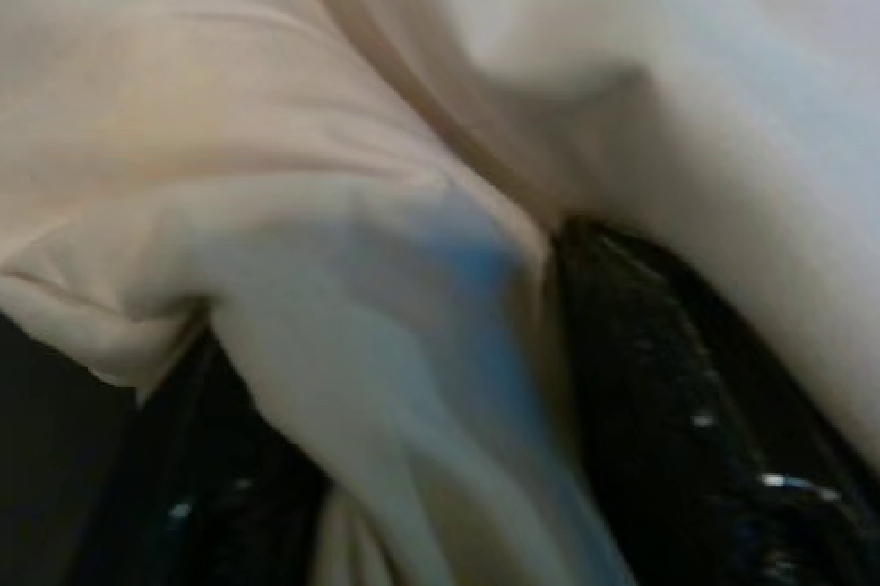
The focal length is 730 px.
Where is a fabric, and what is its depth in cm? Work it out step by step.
Pixel: (146, 133)
Endpoints: (74, 357), (413, 110)
Apparent size = sqrt((413 - 74)^2 + (357 - 110)^2) = 419 px
Actual size: about 5.2 cm
Depth = focal length * actual size / apparent size = 730 * 5.2 / 419 = 9.1 cm
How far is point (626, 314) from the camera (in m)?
0.071
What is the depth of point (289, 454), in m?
0.062
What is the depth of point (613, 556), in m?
0.070
